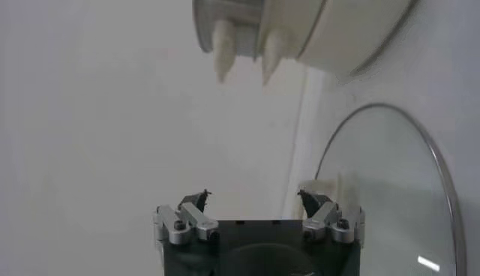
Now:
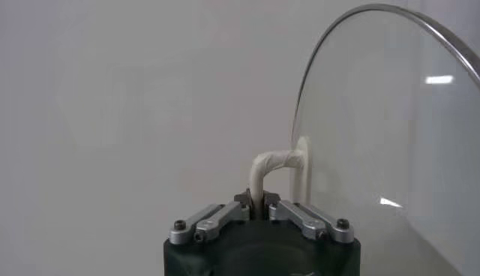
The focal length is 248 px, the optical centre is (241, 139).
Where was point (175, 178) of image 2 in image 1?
[76, 189]
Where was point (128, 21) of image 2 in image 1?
[68, 46]
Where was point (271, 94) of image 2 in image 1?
[177, 133]
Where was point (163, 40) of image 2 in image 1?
[95, 70]
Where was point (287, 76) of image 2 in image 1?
[192, 121]
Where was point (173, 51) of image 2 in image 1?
[102, 80]
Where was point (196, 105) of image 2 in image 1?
[112, 129]
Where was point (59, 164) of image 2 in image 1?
out of view
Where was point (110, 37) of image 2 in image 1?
[47, 54]
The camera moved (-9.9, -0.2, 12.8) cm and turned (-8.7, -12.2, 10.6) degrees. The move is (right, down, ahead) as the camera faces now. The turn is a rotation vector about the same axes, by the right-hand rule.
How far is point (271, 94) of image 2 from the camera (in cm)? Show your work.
Match in image 1: (177, 133)
Lens distortion: small
With the camera's turn undone = (177, 133) rotated by (8.7, 12.2, -10.6) degrees = (227, 103)
Shift in x = 227 - 271 = -44 px
Pixels from centre = 227 - 241 = -14 px
Depth = (focal length * move right - pixels from centre * move ahead) / shift = (248 * (-9.9) - (-14) * 12.8) / (-44) = (-2455.2 - (-179.2)) / (-44) = -2276 / (-44) = 51.7 cm
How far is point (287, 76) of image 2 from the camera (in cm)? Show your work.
Match in image 1: (192, 121)
Lens distortion: small
With the camera's turn undone = (192, 121) rotated by (8.7, 12.2, -10.6) degrees = (239, 88)
Shift in x = 239 - 287 = -48 px
Pixels from centre = 239 - 241 = -2 px
Depth = (focal length * move right - pixels from centre * move ahead) / shift = (248 * (-9.9) - (-2) * 12.8) / (-48) = (-2455.2 - (-25.6)) / (-48) = -2429.6 / (-48) = 50.6 cm
